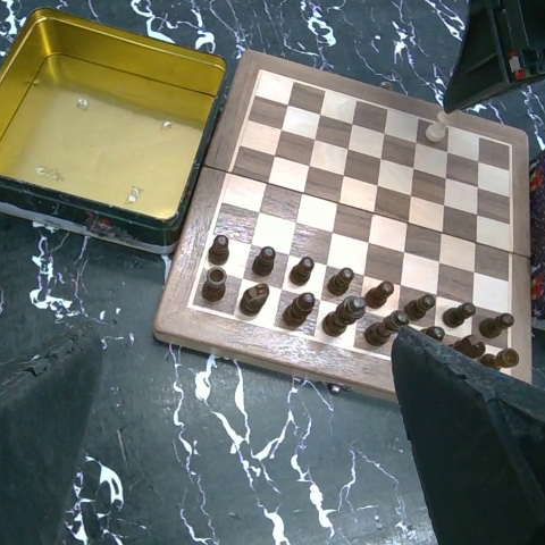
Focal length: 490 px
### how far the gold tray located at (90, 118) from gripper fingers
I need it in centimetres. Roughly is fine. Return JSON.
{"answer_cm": 35}

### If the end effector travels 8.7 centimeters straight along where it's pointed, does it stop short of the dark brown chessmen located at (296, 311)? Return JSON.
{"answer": true}

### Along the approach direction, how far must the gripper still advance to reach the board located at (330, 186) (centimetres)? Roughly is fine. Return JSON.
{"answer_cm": 24}

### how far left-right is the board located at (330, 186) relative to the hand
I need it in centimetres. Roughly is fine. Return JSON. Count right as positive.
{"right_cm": 7}

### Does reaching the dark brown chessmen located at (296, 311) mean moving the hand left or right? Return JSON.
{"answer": "right"}

